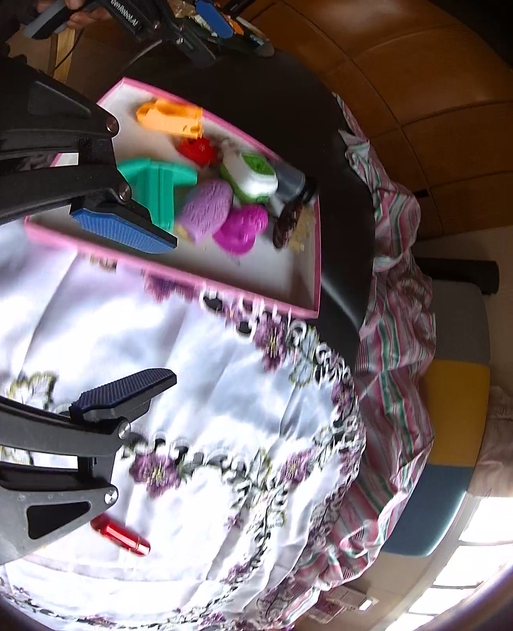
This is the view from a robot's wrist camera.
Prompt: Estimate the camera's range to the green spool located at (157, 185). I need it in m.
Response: 0.158

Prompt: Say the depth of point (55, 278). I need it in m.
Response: 0.143

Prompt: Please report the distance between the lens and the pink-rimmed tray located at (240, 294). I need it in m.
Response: 0.207

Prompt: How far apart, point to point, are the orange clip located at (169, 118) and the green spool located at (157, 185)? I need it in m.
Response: 0.092

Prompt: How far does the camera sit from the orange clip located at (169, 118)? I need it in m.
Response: 0.173

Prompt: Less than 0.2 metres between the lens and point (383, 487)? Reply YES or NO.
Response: NO

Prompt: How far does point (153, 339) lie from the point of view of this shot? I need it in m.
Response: 0.191

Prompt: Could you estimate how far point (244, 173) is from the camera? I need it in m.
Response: 0.204

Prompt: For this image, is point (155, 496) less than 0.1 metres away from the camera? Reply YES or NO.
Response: NO

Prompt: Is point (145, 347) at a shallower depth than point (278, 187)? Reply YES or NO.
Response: YES

